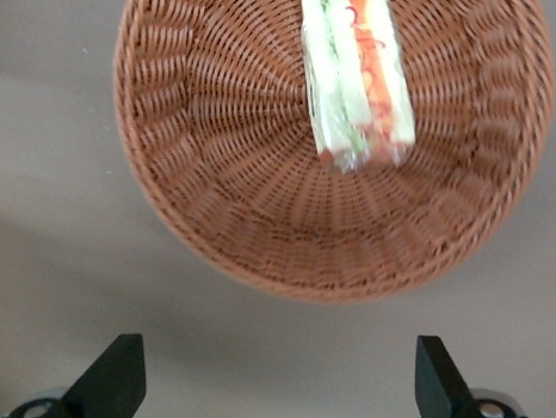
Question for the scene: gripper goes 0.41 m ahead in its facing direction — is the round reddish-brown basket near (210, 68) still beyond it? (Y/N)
N
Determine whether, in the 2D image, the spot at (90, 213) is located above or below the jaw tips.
Above
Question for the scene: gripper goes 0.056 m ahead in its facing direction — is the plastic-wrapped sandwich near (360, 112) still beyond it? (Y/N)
Y
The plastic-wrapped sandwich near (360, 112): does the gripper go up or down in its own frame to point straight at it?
Up
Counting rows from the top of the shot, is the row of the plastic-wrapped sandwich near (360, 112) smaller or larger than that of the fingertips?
Smaller
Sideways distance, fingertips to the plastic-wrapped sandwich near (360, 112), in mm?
Right 35 mm
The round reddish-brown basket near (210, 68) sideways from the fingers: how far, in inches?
Left 2.7 in
